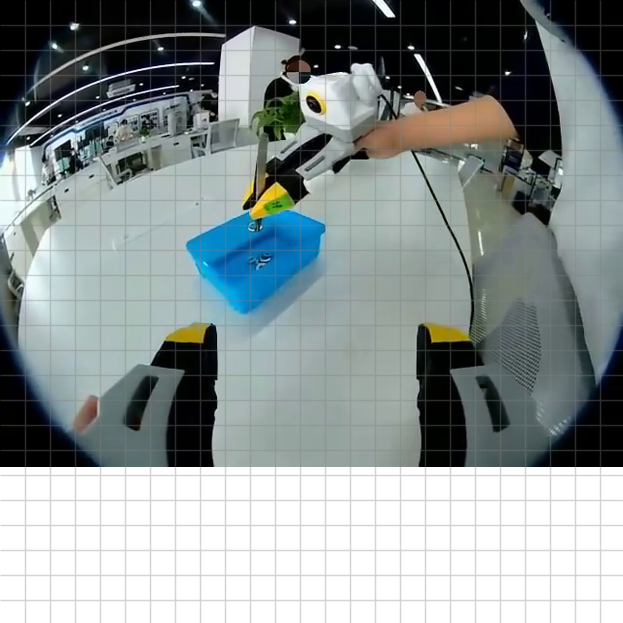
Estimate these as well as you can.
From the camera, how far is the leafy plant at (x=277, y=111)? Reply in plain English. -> The distance between the camera and the leafy plant at (x=277, y=111) comes out to 24.5 inches.
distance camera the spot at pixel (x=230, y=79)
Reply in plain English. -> Looking through the camera, the spot at pixel (x=230, y=79) is about 97.2 inches away.
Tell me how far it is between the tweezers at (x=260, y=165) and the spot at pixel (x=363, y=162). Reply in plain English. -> The segment joining the tweezers at (x=260, y=165) and the spot at pixel (x=363, y=162) has a length of 30.9 inches.
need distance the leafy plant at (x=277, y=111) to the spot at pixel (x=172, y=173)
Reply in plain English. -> The real-world distance between the leafy plant at (x=277, y=111) and the spot at pixel (x=172, y=173) is approximately 19.7 inches.
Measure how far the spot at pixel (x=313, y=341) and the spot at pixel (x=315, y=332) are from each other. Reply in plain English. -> The Euclidean distance from the spot at pixel (x=313, y=341) to the spot at pixel (x=315, y=332) measures 0.5 inches.
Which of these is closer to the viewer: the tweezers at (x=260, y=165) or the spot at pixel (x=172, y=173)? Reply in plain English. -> Between the spot at pixel (x=172, y=173) and the tweezers at (x=260, y=165), the nearer to the camera turns out to be the tweezers at (x=260, y=165).
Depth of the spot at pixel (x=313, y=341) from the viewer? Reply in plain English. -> The range from the camera to the spot at pixel (x=313, y=341) is 7.7 inches.
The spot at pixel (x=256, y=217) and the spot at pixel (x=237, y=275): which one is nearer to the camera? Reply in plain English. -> Looking at the spot at pixel (x=256, y=217) and the spot at pixel (x=237, y=275), the camera sits closer to the spot at pixel (x=256, y=217).
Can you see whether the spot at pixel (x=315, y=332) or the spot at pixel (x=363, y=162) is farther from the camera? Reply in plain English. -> Comparing how far the spot at pixel (x=315, y=332) and the spot at pixel (x=363, y=162) are from the camera, the farther is the spot at pixel (x=363, y=162).
